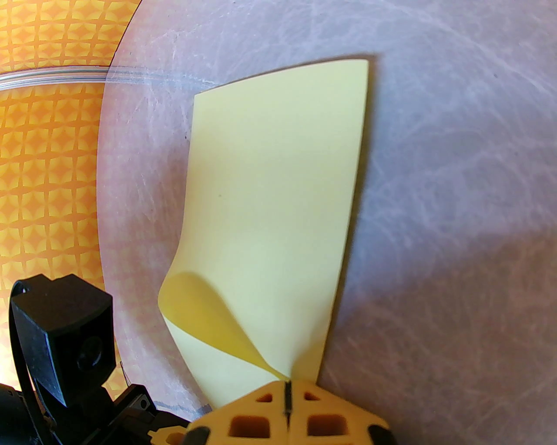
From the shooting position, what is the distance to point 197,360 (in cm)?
12.7

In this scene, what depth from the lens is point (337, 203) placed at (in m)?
0.072

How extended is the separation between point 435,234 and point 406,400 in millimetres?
43

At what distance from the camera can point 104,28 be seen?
14.27 inches

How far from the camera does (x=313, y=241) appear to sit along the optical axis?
7.8 cm

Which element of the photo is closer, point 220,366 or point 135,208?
point 220,366

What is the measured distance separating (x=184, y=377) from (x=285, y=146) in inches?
7.19

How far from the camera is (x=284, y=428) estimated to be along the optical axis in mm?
62

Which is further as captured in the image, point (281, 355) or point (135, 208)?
point (135, 208)

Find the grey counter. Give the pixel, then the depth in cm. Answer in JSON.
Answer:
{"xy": [435, 173], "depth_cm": 5.3}

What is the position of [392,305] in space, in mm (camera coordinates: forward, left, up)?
(64, -26, -16)

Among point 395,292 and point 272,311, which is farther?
point 272,311

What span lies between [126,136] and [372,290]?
289 mm

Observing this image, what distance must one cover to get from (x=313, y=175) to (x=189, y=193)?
0.251 ft

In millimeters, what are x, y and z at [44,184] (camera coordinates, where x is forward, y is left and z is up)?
(468, 536, 124)

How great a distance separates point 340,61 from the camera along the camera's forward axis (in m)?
0.066

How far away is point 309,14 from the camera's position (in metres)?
0.071

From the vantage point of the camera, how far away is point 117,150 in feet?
0.977
